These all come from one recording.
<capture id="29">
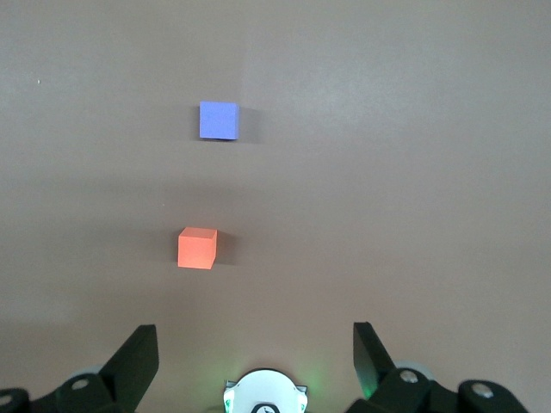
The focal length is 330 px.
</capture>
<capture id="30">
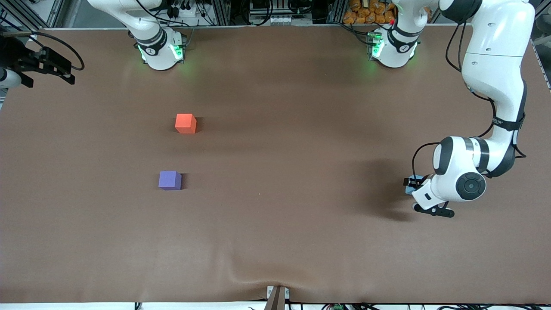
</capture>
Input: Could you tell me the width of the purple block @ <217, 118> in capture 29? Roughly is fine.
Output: 7 cm
